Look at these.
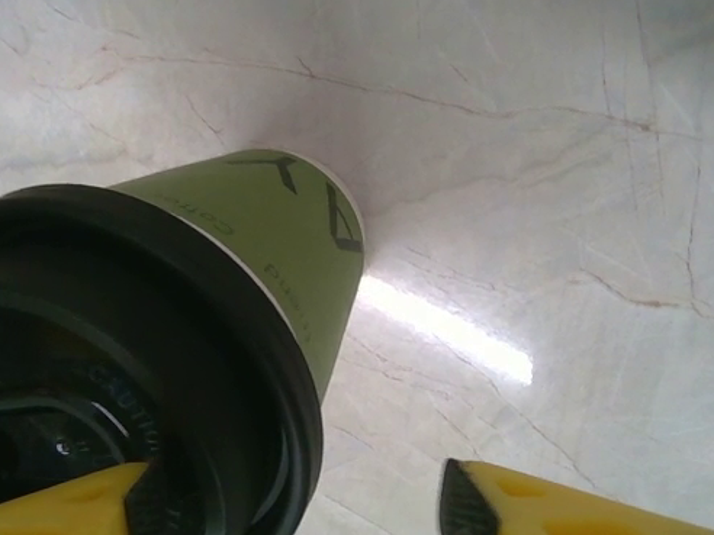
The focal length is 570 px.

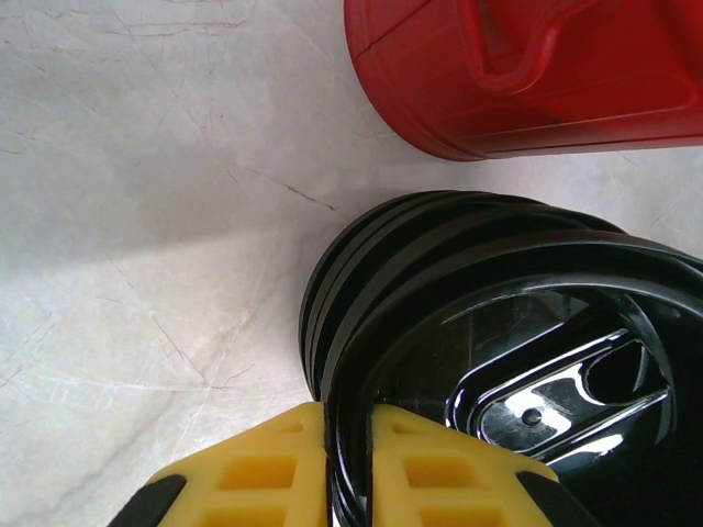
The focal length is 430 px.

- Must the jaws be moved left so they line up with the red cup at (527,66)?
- No.
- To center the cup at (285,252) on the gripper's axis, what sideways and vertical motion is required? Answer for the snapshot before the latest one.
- Left 0.3 centimeters, up 2.4 centimeters.
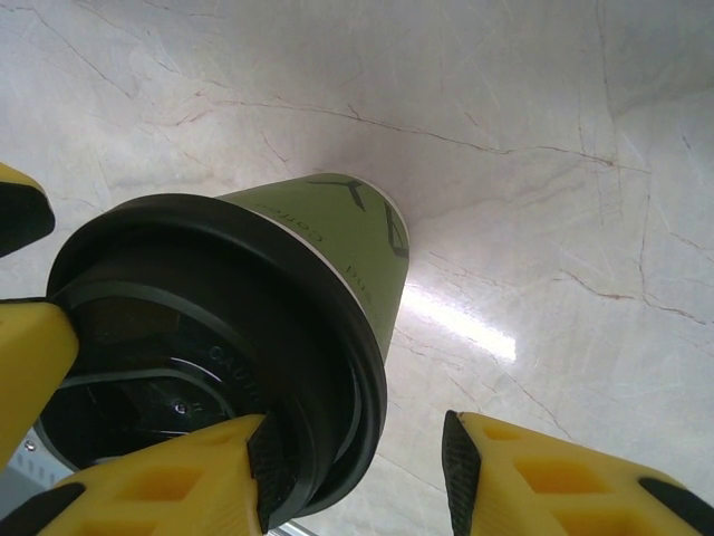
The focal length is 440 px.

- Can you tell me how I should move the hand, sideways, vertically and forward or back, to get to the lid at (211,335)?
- Left 3.0 centimeters, up 2.2 centimeters, forward 0.5 centimeters.
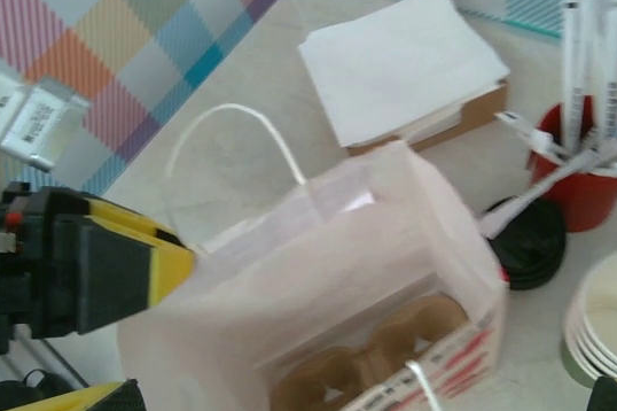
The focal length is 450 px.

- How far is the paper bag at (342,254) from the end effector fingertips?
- 28.7 centimeters.
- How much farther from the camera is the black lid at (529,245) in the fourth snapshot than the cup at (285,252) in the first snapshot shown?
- 33.6 centimeters.
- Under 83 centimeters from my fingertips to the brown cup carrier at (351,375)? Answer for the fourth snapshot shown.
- Yes.
